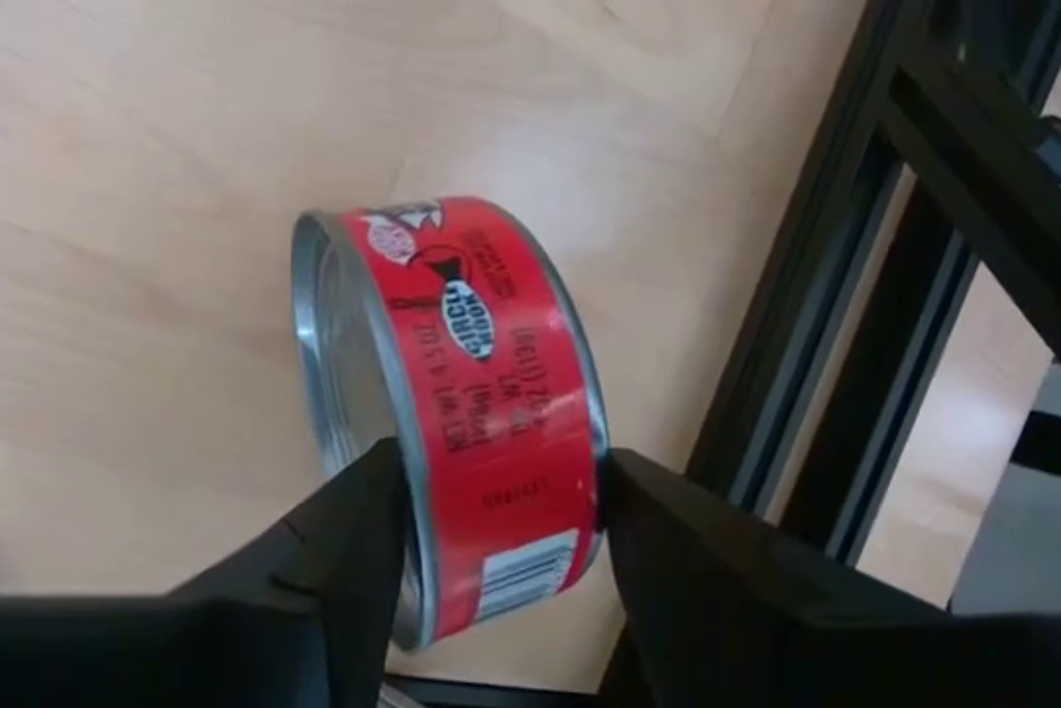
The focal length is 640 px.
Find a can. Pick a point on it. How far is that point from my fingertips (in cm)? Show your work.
Where the fingertips would meet: at (513, 466), depth ≈ 10.9 cm
Can: at (445, 353), depth ≈ 9.4 cm
Forward = object depth - fingertip depth = 9.4 - 10.9 = -1.5 cm
Right of the fingertips ≈ -1.2 cm
Down from the fingertips ≈ -1.9 cm
Total distance = sqrt(forward^2 + right^2 + down^2) = sqrt((-1.5)^2 + (-1.2)^2 + (-1.9)^2) = 2.7 cm
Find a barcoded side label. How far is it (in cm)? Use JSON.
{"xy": [523, 571], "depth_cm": 10.0}
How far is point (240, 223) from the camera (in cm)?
15.3
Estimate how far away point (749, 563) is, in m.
0.07
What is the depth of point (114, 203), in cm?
14.3
